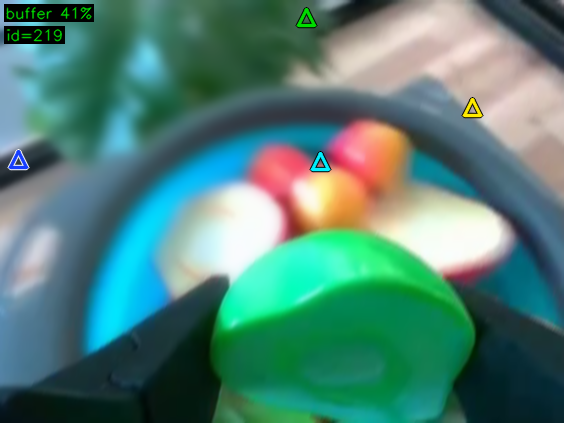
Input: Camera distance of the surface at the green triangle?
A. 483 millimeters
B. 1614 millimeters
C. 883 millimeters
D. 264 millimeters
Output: D
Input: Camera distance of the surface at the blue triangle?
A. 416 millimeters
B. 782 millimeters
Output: A
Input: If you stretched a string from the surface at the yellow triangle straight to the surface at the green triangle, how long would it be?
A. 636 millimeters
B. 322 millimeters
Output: B
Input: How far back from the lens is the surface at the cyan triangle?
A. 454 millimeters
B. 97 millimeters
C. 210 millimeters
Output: C
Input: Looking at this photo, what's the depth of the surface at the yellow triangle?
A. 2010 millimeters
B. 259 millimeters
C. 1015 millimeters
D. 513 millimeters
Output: D
